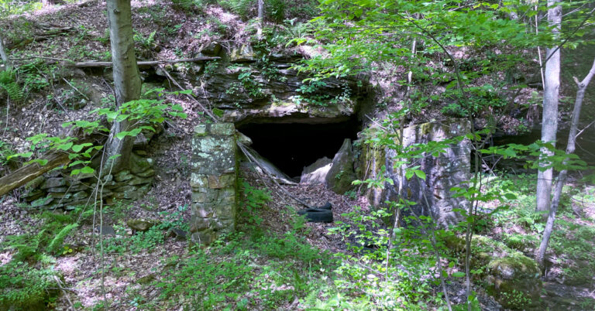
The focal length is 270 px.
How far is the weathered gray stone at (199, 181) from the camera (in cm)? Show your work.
Edges: (190, 181), (208, 181)
Physical size ≈ 28.6 cm
Size in pixels = 208 - 190 = 18 px
Distance = focal length · physical size / size in pixels = 270 · 28.6 / 18 = 429.0 cm
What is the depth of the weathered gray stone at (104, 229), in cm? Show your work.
Edges: (94, 230), (115, 230)
Physical size ≈ 35.1 cm
Size in pixels = 115 - 94 = 21 px
Distance = focal length · physical size / size in pixels = 270 · 35.1 / 21 = 451.3 cm
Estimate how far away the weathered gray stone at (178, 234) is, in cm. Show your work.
Edges: (169, 231), (187, 237)
Physical size ≈ 32.2 cm
Size in pixels = √((187 - 169)² + (237 - 231)²) = 19 px
Distance = focal length · physical size / size in pixels = 270 · 32.2 / 19 = 457.6 cm
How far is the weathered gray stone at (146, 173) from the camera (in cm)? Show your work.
Edges: (137, 175), (154, 170)
Physical size ≈ 36.9 cm
Size in pixels = √((154 - 137)² + (175 - 170)²) = 18 px
Distance = focal length · physical size / size in pixels = 270 · 36.9 / 18 = 553.5 cm
